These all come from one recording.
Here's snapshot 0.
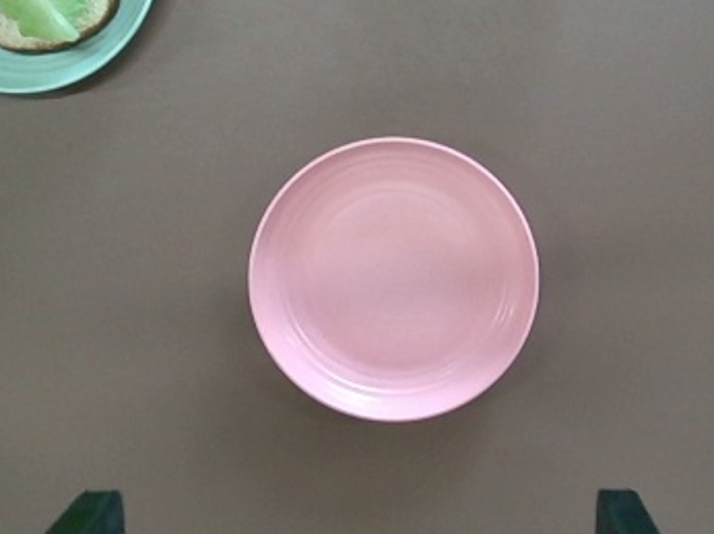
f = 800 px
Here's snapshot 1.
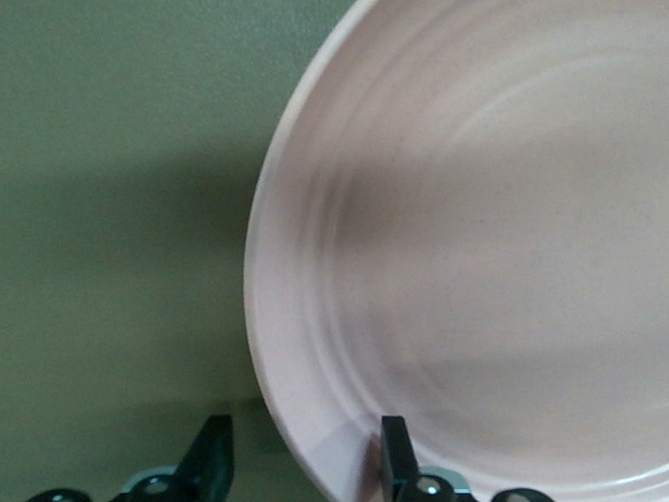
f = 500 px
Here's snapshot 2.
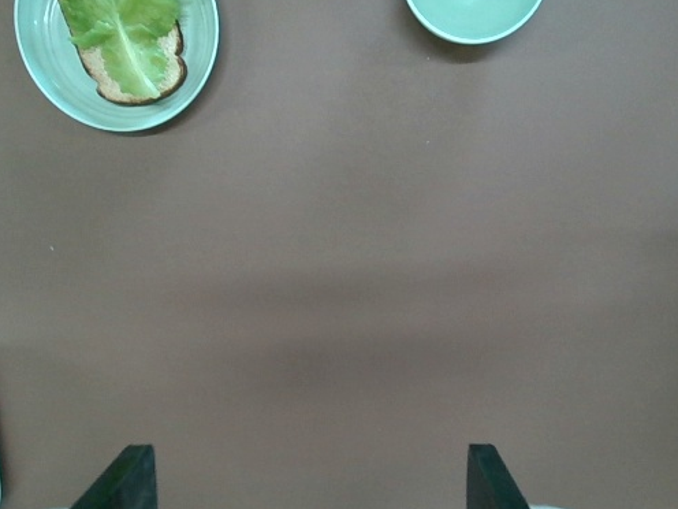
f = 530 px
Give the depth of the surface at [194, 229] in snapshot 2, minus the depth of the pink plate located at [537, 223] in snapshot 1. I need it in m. 0.423
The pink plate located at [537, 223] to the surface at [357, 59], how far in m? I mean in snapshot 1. 0.067
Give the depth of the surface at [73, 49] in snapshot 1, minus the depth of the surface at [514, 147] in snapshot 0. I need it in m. -0.421
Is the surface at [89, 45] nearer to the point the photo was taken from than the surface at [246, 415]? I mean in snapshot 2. Yep.
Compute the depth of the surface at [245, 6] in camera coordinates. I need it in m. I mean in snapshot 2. 0.524
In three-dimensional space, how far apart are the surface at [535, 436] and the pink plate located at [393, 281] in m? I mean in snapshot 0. 0.156
